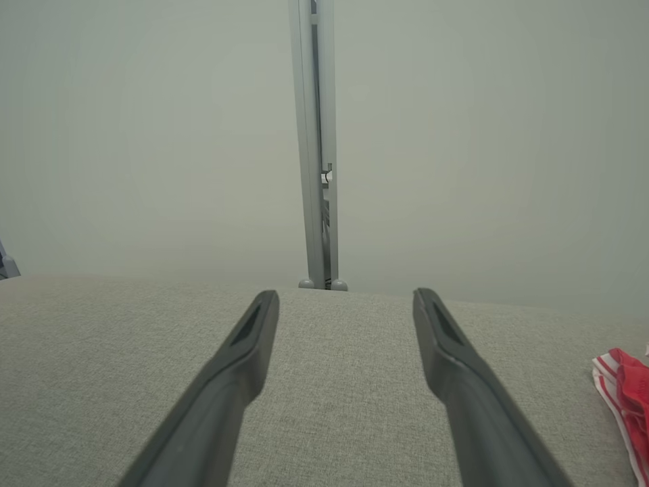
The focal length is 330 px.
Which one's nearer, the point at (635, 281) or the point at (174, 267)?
point at (635, 281)
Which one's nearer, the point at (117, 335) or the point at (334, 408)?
point at (334, 408)
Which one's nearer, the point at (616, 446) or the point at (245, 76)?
point at (616, 446)
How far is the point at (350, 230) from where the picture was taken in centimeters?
73.0
